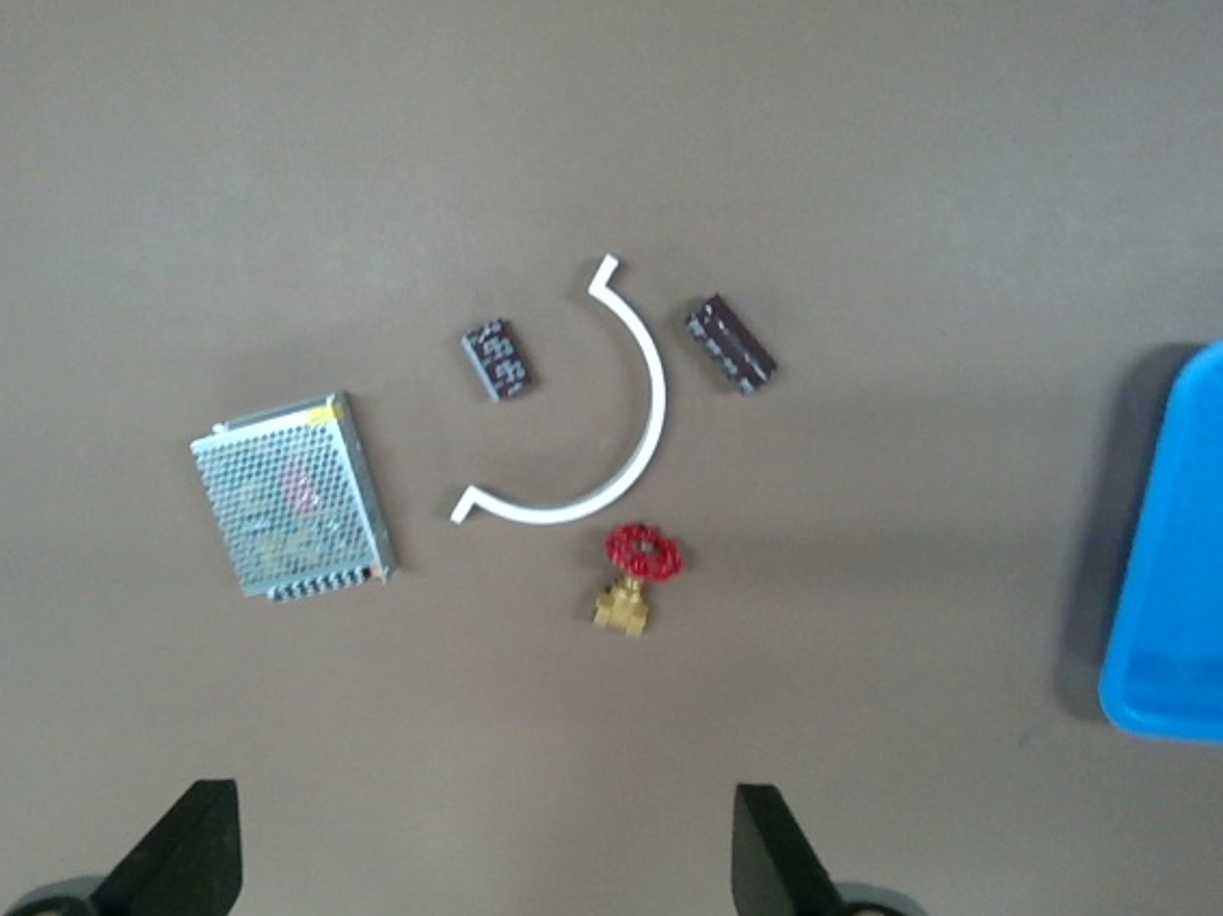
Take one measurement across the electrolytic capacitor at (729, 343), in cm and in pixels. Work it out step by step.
Real size: about 6.5 cm
Endpoints: (698, 306), (764, 386)
Size in pixels = sqrt((764 - 698)^2 + (386 - 306)^2) = 104 px
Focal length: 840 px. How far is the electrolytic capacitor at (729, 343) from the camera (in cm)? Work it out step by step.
Depth = focal length * real size / size in pixels = 840 * 6.5 / 104 = 52.5 cm
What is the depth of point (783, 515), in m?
0.57
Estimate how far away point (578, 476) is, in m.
0.57
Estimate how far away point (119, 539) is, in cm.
60.2
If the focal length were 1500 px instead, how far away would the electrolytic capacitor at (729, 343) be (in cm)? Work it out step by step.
Depth = focal length * real size / size in pixels = 1500 * 6.5 / 104 = 93.8 cm
